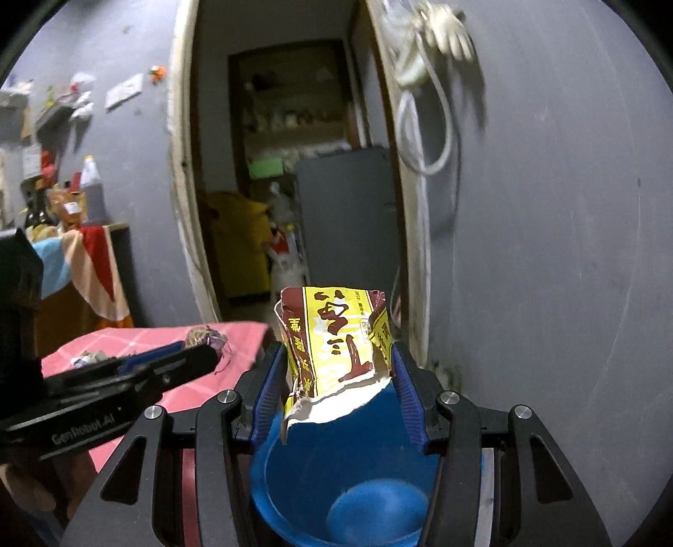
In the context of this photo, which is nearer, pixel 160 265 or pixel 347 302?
pixel 347 302

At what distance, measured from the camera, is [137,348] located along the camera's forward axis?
0.349 metres

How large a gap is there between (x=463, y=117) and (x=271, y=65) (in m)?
1.872

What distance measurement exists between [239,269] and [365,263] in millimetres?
938

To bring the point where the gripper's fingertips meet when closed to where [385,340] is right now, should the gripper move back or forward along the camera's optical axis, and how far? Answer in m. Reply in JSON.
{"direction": "back", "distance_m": 0.019}

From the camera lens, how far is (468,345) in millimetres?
740

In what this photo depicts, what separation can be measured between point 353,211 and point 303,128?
1143 mm

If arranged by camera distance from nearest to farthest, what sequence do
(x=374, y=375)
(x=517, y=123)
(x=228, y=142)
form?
(x=374, y=375), (x=517, y=123), (x=228, y=142)

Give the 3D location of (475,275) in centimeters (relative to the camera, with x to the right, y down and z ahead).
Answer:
(40.7, -1.3, 66.3)

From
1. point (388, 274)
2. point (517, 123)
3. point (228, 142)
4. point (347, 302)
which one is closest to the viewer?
point (347, 302)

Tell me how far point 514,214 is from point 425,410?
0.570 metres

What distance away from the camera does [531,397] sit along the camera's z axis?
0.425m

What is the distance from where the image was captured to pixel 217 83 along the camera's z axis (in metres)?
1.468

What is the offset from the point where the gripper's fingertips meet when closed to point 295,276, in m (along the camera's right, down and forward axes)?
(-0.256, -0.065, 1.576)

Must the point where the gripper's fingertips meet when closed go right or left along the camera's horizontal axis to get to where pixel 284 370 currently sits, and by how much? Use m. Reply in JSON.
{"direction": "left", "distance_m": 0.022}

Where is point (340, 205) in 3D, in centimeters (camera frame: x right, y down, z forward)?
(2.8, -32.0, 107.4)

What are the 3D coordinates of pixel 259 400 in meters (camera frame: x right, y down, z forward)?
(-0.024, 0.039, 0.076)

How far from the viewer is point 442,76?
0.542 m

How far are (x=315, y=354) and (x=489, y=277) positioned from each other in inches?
25.73

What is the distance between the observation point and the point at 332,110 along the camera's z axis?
5.580ft

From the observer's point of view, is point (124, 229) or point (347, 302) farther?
point (124, 229)

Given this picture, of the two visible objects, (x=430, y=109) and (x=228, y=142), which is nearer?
(x=430, y=109)

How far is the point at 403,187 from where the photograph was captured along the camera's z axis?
0.761 m

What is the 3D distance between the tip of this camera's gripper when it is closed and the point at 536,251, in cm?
50.8

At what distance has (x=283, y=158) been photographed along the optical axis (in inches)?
69.22

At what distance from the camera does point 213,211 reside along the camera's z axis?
5.082 ft

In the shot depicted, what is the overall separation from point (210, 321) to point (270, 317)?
76.4 centimetres
